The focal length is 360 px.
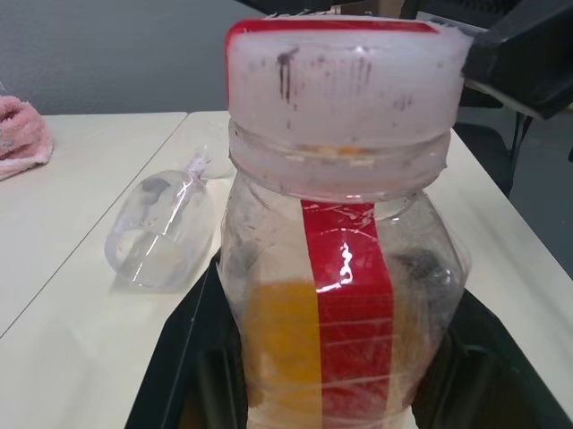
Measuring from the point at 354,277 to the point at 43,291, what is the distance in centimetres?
30.3

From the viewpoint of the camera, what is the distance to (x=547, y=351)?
21.5 cm

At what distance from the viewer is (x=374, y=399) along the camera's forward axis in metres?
0.06

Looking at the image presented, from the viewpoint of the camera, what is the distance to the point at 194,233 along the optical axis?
0.966ft

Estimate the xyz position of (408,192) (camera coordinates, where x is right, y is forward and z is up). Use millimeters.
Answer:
(20, 60, 4)

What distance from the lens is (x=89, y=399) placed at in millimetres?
201

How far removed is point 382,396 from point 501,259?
266mm

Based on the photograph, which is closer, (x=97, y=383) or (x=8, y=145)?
(x=97, y=383)

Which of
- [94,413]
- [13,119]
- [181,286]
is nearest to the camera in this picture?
[94,413]

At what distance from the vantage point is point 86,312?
0.838 feet

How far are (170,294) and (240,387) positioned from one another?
8.61 inches

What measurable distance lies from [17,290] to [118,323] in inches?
4.07

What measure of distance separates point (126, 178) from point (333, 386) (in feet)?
1.38

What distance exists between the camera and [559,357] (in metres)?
0.21

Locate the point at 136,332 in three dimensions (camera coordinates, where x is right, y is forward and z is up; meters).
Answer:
(-0.102, 0.238, -0.079)

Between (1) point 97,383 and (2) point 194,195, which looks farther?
(2) point 194,195

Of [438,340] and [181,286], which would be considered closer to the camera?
[438,340]

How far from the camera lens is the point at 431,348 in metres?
0.06

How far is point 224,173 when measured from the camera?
0.41 m

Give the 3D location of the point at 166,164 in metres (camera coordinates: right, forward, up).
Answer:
(-0.152, 0.444, 0.066)

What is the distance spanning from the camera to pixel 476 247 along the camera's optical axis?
11.61 inches

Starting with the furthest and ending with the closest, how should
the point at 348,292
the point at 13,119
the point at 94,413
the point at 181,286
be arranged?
1. the point at 13,119
2. the point at 181,286
3. the point at 94,413
4. the point at 348,292
